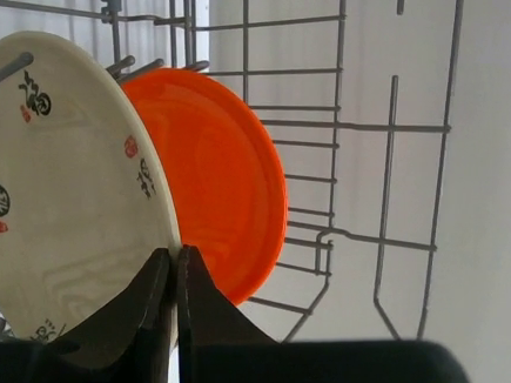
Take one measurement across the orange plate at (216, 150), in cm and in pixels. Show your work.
Real size ≈ 12.4 cm
Edges: (180, 69), (262, 282)
Apparent size = √((262 − 180)² + (282 − 69)²) = 228 px
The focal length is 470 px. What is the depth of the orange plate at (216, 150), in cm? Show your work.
Depth = focal length × real size ÷ apparent size = 470 × 12.4 ÷ 228 = 25.6 cm
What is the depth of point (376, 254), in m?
0.486
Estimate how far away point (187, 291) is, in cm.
10.2
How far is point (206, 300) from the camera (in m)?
0.097
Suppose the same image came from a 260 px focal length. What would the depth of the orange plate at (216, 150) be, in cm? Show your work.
Depth = focal length × real size ÷ apparent size = 260 × 12.4 ÷ 228 = 14.1 cm
